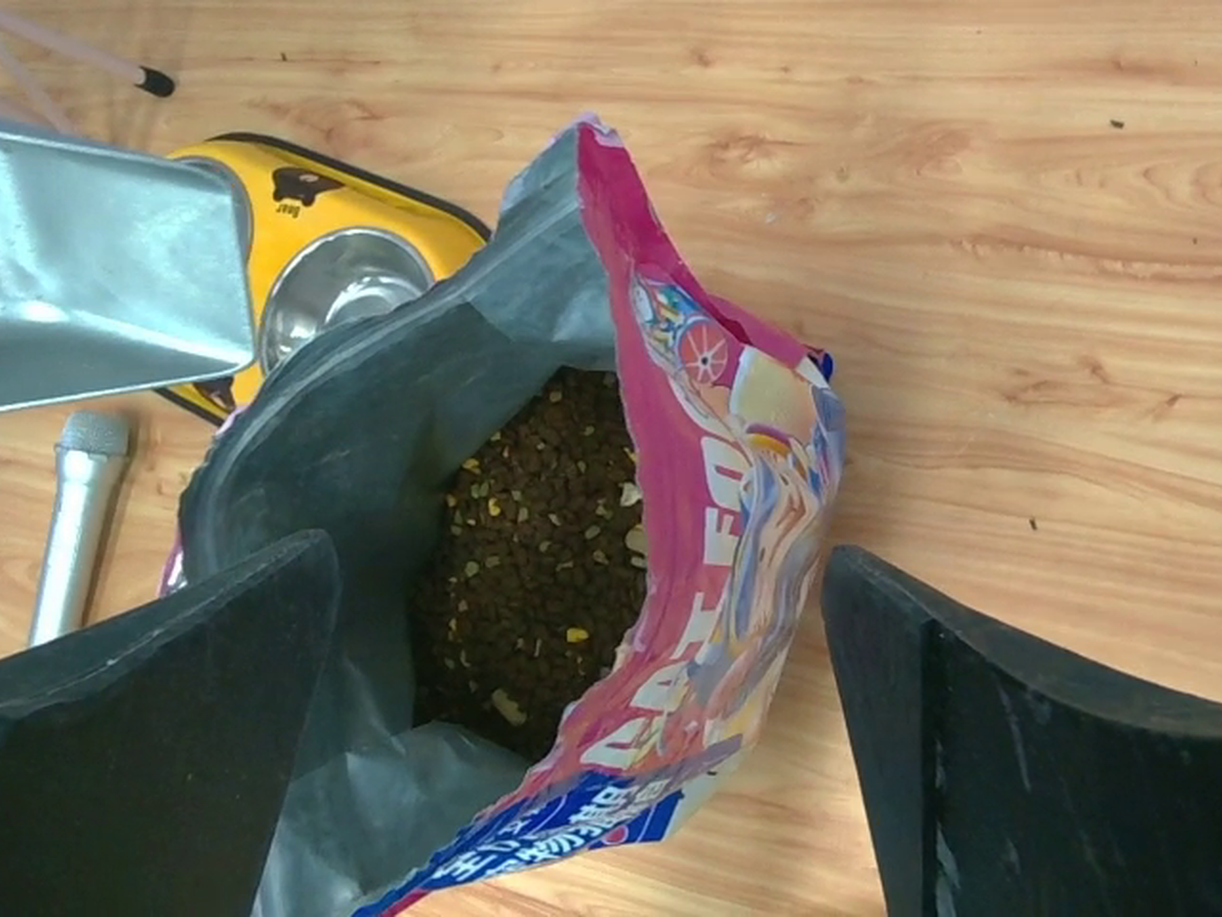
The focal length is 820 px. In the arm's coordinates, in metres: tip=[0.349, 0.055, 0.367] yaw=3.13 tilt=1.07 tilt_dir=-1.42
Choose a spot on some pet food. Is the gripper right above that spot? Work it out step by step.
Pet food: at (543, 554)
Spot straight below the gripper: (775, 578)
Offset right in the image ≈ -0.096 m
Offset up in the image ≈ 0.010 m
Image right, in the arm's axes = (cos(yaw), sin(yaw)) = (cos(3.13), sin(3.13)) = (-1.000, 0.012)
Image up, in the arm's axes = (-sin(yaw), cos(yaw)) = (-0.012, -1.000)
Move = offset right × image right + offset up × image up = -0.096 × (-1.000, 0.012) + 0.010 × (-0.012, -1.000) = (0.096, -0.011) m
Target = tip + move = (0.349, 0.055) + (0.096, -0.011) = (0.445, 0.044) m
Distance to move = √(0.096² + (-0.011)²) = 0.097 m
Lined up (within 0.02 m)? 0.097 ≥ 0.02, so no
